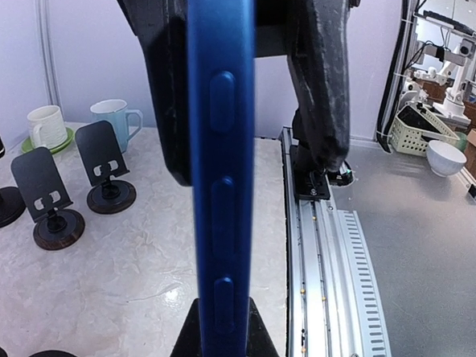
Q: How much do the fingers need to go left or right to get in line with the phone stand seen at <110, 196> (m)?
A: Left: 0.193 m.
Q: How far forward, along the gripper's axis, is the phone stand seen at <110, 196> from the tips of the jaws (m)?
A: About 0.348 m.
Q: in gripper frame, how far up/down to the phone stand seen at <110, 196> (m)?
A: Down: 0.168 m.
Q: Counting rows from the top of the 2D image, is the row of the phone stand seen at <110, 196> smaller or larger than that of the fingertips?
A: Smaller.
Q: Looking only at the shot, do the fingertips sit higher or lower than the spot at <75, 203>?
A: Lower.
